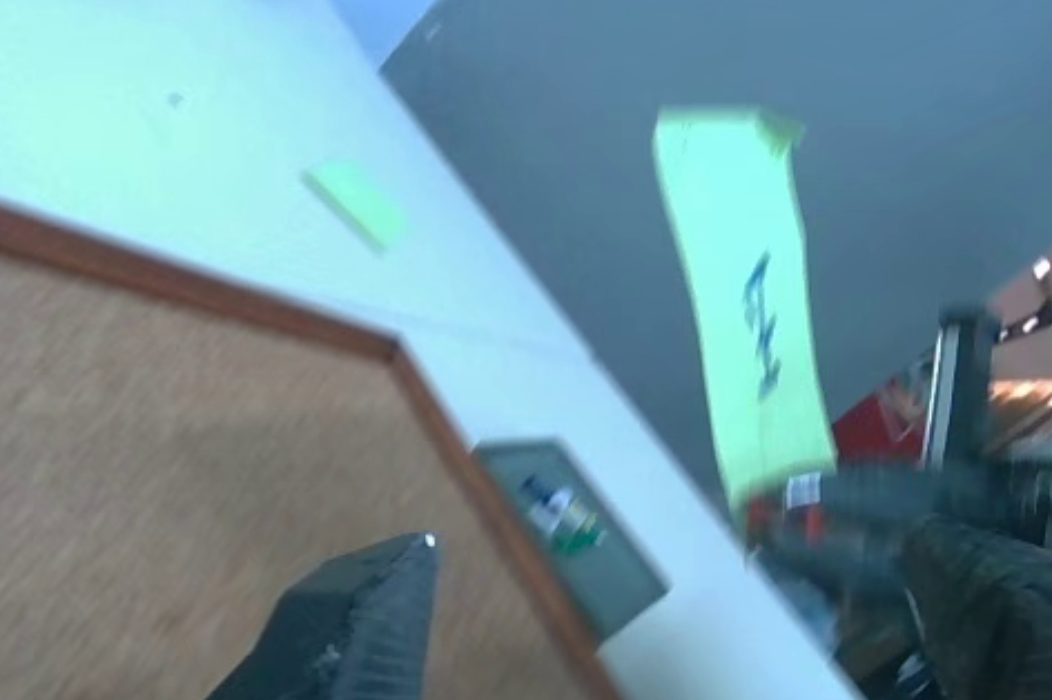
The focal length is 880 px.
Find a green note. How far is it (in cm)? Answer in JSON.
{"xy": [344, 186], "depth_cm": 46.6}
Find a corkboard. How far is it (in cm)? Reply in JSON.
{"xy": [121, 471], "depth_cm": 18.8}
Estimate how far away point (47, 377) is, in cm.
18.8
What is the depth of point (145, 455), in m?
0.20
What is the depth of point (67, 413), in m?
0.19
